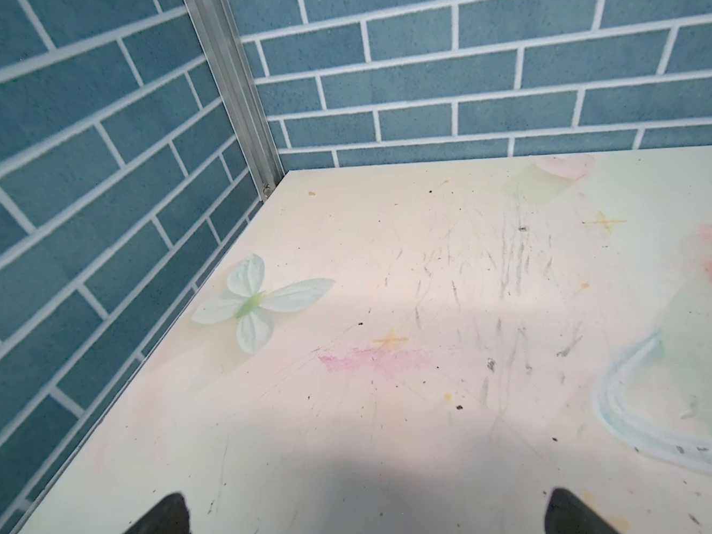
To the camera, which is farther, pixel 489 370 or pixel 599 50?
pixel 599 50

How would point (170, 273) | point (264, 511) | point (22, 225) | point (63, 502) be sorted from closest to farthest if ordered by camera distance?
point (264, 511) < point (63, 502) < point (22, 225) < point (170, 273)

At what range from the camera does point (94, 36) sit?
31.1 cm

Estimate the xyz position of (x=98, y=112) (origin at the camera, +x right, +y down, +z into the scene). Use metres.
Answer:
(-0.211, -0.116, 0.312)

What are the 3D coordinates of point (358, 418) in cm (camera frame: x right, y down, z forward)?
(0.2, 8.4, 20.7)

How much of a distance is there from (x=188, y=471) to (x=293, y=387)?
0.240 ft

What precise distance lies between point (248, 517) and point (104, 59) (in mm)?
349

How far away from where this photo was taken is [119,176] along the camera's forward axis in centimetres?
32.9

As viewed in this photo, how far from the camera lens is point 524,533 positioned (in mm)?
149

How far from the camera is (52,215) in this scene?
277 mm

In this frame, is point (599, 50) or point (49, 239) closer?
point (49, 239)

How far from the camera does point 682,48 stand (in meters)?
0.339

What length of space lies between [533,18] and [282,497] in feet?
1.403

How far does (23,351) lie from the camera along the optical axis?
25.5 centimetres

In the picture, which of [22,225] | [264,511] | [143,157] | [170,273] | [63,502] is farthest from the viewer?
[170,273]

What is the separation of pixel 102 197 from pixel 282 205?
0.165 meters

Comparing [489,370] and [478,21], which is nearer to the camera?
[489,370]

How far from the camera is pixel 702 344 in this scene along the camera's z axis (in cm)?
19.9

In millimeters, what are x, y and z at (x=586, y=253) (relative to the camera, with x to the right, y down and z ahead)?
(174, -8, 270)

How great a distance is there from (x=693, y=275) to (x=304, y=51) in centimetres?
41.7

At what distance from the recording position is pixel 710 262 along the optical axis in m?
0.242

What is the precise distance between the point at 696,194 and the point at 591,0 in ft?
0.606

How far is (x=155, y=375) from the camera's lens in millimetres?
263
